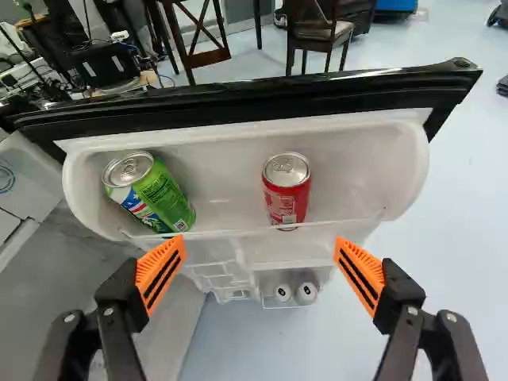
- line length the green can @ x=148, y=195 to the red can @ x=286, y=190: 0.146 metres
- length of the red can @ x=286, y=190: 0.089 metres
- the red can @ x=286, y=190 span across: 0.050 metres
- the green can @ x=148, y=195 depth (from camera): 0.201 metres
